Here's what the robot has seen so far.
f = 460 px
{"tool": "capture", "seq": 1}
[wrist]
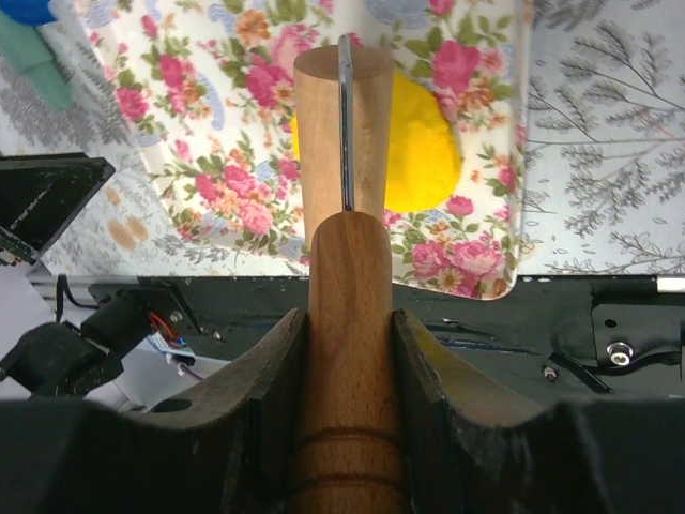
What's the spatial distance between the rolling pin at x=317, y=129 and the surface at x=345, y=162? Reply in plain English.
Best guess: 2.1 centimetres.
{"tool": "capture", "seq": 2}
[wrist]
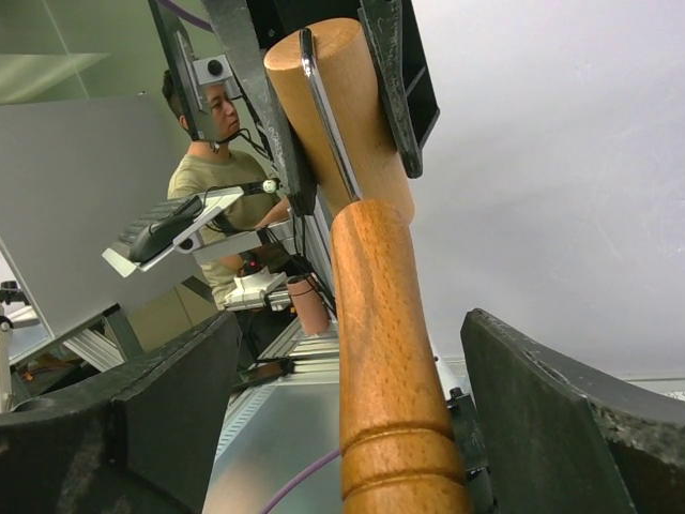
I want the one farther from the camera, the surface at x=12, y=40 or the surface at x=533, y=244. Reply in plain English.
Farther: the surface at x=12, y=40
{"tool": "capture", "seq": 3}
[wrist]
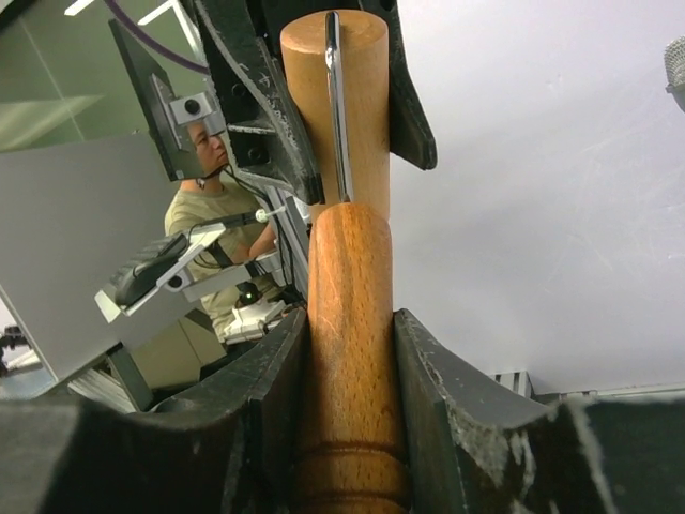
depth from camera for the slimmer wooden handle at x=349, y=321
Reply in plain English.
Maybe 12.6 centimetres.
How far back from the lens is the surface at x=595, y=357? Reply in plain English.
Approximately 67.3 centimetres.
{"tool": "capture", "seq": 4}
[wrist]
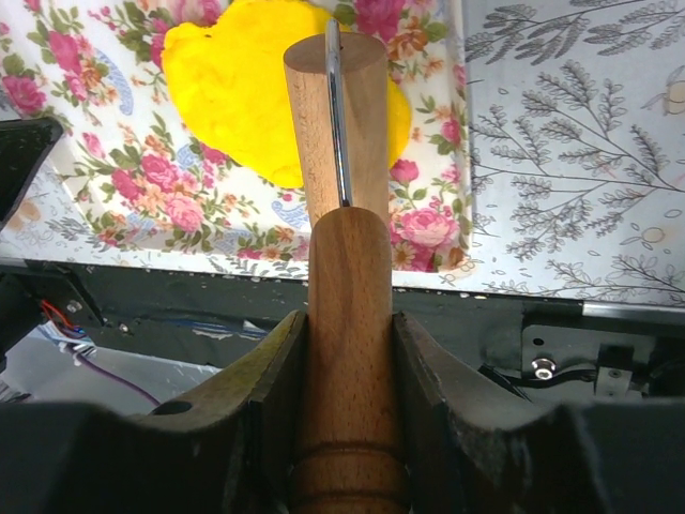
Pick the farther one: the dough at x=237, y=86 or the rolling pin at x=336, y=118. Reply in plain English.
The farther one is the dough.
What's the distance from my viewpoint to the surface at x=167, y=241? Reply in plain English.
36.4 centimetres from the camera.
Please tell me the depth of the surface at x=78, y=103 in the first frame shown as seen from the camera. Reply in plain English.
40.8 centimetres.
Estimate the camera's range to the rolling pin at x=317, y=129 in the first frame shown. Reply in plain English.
Looks like 18.3 centimetres.
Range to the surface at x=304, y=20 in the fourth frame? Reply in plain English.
21.5 centimetres, roughly.
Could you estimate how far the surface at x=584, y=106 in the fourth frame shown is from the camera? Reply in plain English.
It's roughly 19.9 centimetres from the lens.
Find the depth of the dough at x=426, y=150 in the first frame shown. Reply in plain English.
25.0 centimetres from the camera.
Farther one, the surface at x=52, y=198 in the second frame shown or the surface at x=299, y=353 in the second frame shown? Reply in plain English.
It would be the surface at x=52, y=198 in the second frame shown.
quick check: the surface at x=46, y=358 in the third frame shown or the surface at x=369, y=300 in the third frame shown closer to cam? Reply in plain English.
The surface at x=369, y=300 in the third frame shown is closer.
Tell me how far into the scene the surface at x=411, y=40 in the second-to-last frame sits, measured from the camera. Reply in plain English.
61.5 centimetres.
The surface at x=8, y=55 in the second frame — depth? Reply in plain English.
Depth: 305.7 centimetres.
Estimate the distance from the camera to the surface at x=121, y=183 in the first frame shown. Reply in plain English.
Looks like 44.8 centimetres.
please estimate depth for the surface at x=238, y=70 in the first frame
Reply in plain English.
Its depth is about 29.5 centimetres.
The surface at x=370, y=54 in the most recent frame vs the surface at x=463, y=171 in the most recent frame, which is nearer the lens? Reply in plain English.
Pretty sure it's the surface at x=370, y=54 in the most recent frame.
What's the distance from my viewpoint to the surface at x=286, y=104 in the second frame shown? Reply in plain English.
That's 18.5 centimetres.
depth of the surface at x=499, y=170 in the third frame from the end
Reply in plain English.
Estimated at 65.5 centimetres.
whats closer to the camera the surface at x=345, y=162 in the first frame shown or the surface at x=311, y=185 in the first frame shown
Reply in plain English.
The nearer one is the surface at x=345, y=162 in the first frame shown.
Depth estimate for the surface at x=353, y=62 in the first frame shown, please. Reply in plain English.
Roughly 18.0 centimetres.
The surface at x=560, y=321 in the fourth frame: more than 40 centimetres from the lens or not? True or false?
false
